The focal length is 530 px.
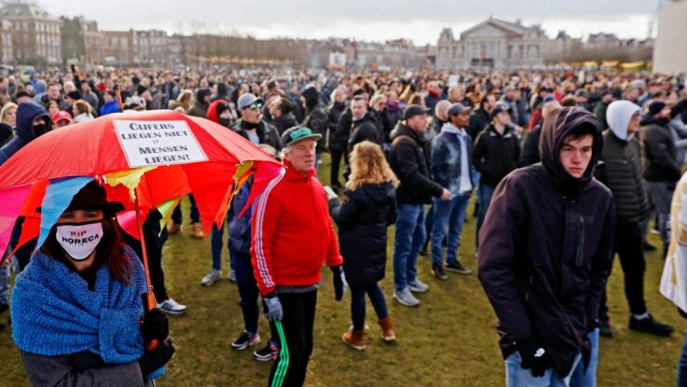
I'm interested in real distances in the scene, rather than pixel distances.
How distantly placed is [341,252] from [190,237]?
3.74 metres

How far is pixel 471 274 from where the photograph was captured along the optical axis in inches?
257

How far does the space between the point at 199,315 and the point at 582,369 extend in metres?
3.67

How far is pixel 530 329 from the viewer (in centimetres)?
250

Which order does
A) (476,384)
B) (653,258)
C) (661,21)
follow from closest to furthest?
(476,384) → (653,258) → (661,21)

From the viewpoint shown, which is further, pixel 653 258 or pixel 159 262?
pixel 653 258

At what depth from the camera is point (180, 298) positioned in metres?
5.62

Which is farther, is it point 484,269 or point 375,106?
point 375,106

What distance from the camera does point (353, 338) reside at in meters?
4.70

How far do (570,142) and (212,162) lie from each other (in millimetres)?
1692

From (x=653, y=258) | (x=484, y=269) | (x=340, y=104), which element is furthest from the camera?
(x=340, y=104)

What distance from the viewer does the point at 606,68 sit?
226ft

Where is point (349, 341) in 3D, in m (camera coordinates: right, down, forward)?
(0.05, 1.32, 4.74)

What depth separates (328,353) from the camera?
15.2 feet

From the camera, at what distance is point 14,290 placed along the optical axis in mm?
1859

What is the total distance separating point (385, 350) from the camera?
15.5 feet

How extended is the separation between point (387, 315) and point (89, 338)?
3233mm

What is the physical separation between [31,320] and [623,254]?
4.90m

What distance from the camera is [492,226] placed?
2.61m

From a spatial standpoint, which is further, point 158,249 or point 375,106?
point 375,106

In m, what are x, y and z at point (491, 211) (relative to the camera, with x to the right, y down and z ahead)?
(0.75, 0.09, 2.67)

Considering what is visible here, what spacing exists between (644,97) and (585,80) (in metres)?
12.4

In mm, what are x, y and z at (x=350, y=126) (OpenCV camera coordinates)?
(113, -1169, 9206)
